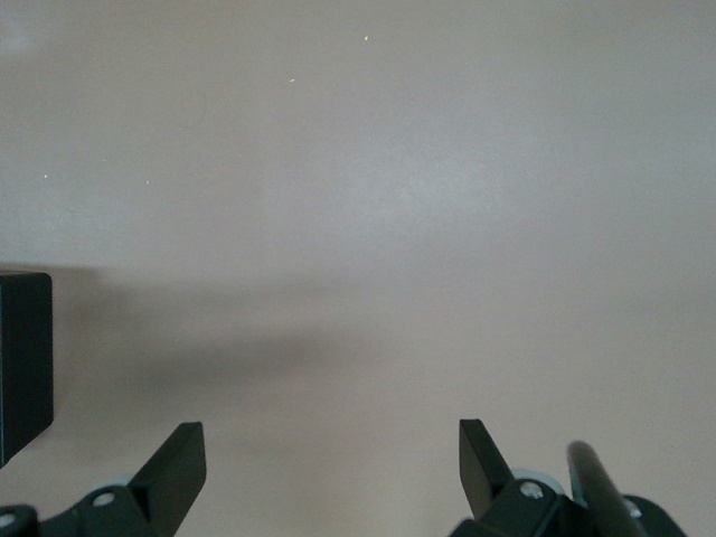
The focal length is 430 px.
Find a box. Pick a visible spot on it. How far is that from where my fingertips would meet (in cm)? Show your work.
Where the fingertips would meet: pixel (332, 427), depth ≈ 16.4 cm
Box: pixel (22, 358), depth ≈ 53.2 cm
Forward = object depth - fingertip depth = 53.2 - 16.4 = 36.8 cm
Right of the fingertips ≈ -40.8 cm
Down from the fingertips ≈ 5.0 cm
Total distance = sqrt(forward^2 + right^2 + down^2) = sqrt(36.8^2 + (-40.8)^2 + 5.0^2) = 55.2 cm
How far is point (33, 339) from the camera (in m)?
0.552
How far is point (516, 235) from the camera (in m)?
0.606
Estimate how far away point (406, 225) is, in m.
0.602
